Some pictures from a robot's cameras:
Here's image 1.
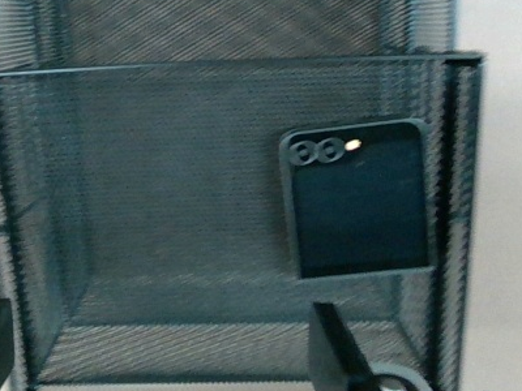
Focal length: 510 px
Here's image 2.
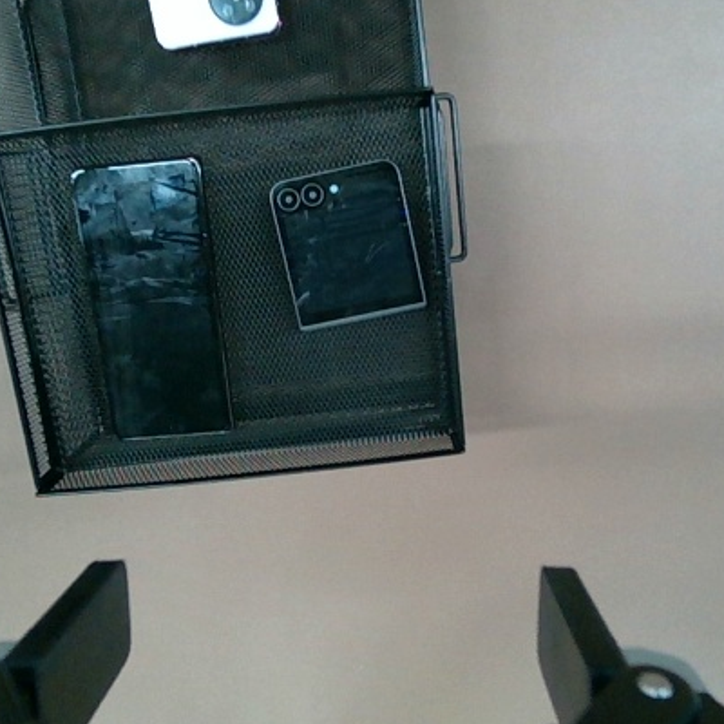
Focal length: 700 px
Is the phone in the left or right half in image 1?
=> Right.
